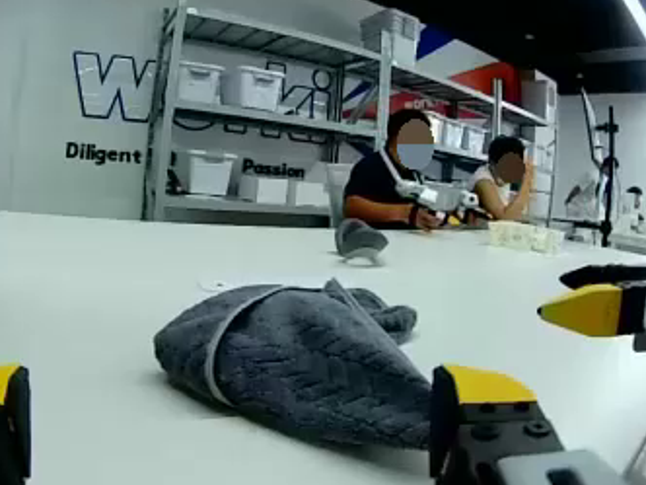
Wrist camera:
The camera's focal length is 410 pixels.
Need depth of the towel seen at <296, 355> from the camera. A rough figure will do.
34 centimeters

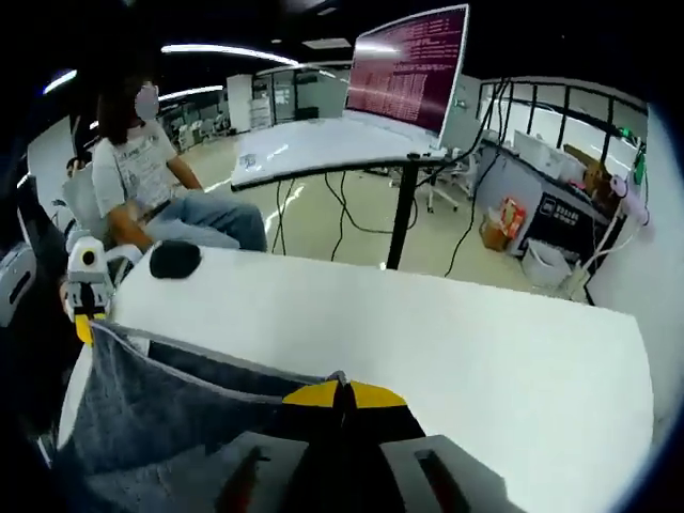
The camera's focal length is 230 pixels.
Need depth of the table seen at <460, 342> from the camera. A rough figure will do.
20 centimeters

